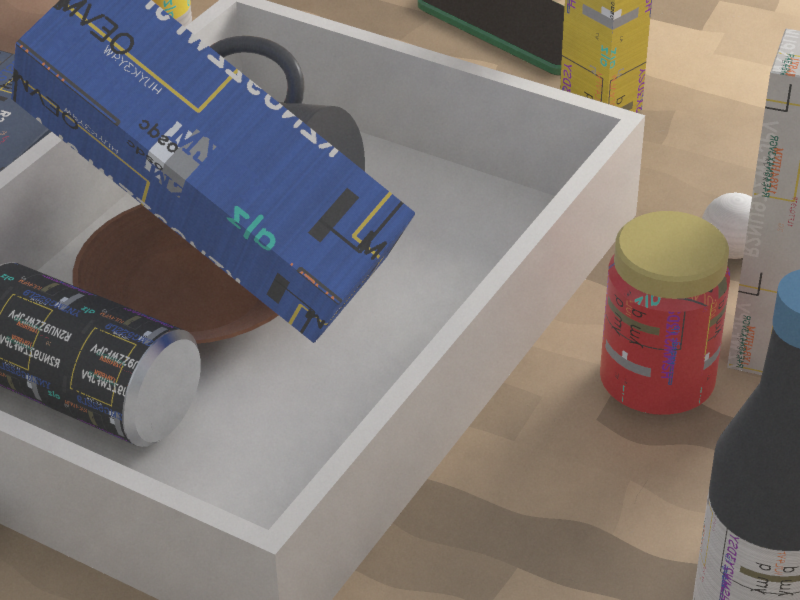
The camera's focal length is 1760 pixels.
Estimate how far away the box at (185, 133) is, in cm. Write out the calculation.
True span ≈ 21.1 cm
Edge pixels: (42, 17), (366, 279)
Span in pixels = sqrt((366 - 42)^2 + (279 - 17)^2) = 417 px
Depth = focal length * true span / span in pixels = 1760 * 21.1 / 417 = 89.1 cm
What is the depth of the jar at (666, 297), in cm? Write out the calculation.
True span ≈ 11.1 cm
Edge pixels: (657, 414), (674, 211)
Span in pixels = sqrt((674 - 657)^2 + (414 - 211)^2) = 204 px
Depth = focal length * true span / span in pixels = 1760 * 11.1 / 204 = 95.8 cm
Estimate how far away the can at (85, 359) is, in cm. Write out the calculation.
True span ≈ 6.5 cm
Edge pixels: (64, 413), (109, 300)
Span in pixels = sqrt((109 - 64)^2 + (413 - 300)^2) = 122 px
Depth = focal length * true span / span in pixels = 1760 * 6.5 / 122 = 93.8 cm
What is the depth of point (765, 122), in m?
0.882
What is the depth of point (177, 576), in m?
0.845
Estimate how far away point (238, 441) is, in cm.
94.7
